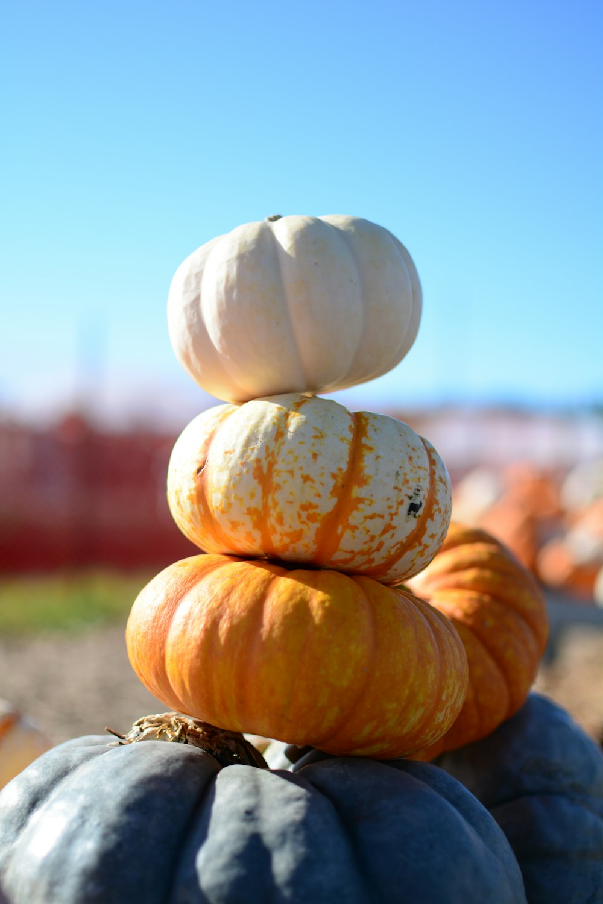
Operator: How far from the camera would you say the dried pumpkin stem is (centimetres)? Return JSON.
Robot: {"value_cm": 35.9}
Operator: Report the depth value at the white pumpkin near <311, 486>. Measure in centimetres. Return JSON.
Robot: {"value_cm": 35.0}
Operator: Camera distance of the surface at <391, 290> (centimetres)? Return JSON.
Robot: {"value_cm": 38.0}
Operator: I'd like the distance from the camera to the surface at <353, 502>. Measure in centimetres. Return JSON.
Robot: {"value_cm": 35.3}
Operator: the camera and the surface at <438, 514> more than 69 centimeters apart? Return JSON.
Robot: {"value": false}
